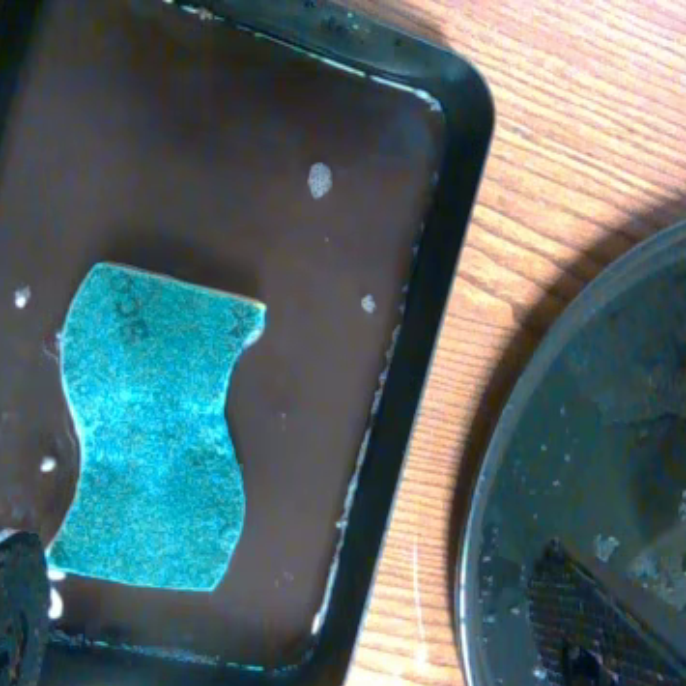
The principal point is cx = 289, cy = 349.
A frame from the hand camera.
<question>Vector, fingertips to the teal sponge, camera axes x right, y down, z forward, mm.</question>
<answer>-54, -3, 160</answer>
